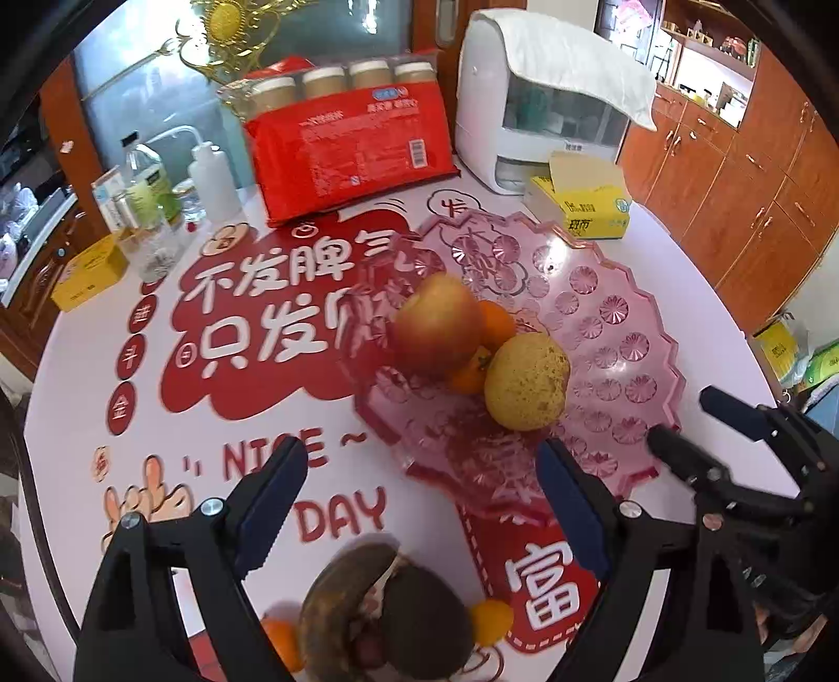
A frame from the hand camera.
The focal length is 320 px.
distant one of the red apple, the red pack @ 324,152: red pack
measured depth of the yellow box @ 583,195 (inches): 14.0
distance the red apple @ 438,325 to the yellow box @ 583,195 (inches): 12.9
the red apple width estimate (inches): 2.9
